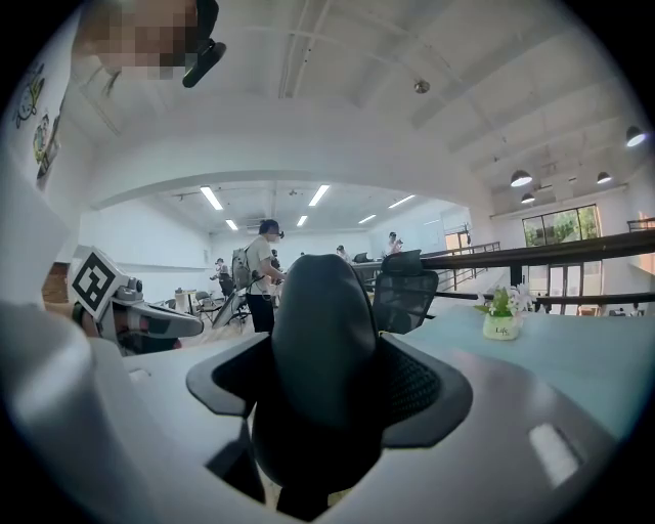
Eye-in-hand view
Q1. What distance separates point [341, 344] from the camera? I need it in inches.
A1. Approximately 3.3 inches.

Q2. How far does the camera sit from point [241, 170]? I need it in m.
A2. Approximately 1.347 metres.

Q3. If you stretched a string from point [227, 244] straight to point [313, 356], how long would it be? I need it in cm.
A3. Approximately 610.6 centimetres.

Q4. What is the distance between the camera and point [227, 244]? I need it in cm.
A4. Approximately 497.9 centimetres.

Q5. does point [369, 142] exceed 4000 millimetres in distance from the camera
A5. Nope.

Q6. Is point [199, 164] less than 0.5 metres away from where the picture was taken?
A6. Nope.

